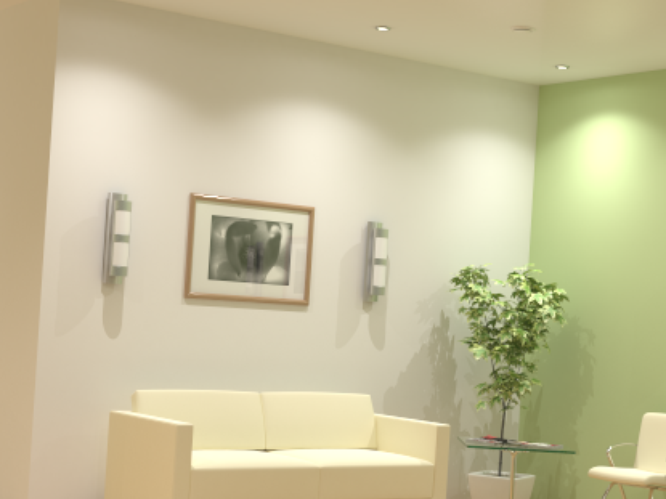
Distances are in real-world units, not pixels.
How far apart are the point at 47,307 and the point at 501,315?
3361 mm

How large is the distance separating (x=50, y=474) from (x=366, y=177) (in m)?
3.14

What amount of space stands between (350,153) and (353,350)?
4.68ft

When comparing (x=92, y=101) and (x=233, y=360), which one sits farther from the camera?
(x=233, y=360)

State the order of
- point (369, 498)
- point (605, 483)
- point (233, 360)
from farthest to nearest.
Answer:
point (605, 483)
point (233, 360)
point (369, 498)

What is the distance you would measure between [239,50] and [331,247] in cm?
154

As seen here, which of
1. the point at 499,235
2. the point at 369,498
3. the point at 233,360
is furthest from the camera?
the point at 499,235

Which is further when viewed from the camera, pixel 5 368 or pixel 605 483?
pixel 605 483

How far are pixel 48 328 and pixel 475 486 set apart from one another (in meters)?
3.44

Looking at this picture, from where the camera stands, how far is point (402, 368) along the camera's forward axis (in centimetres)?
1055

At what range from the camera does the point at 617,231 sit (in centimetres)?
1053

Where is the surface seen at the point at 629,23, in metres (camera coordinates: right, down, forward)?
(1.85, -1.40, 8.85)

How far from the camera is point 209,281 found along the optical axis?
31.5ft

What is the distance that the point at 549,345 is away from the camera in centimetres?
1102

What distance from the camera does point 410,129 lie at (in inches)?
417

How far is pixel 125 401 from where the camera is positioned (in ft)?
30.3

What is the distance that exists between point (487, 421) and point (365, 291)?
1.59 m

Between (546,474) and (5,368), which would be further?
(546,474)

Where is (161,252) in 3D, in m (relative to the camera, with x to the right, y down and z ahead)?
(-1.13, 0.02, 9.39)

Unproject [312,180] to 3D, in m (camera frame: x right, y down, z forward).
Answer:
(-0.14, -0.49, 10.09)

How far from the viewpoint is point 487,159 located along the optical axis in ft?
36.2

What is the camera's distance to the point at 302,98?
10.0m

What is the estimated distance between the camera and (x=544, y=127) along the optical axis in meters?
11.3
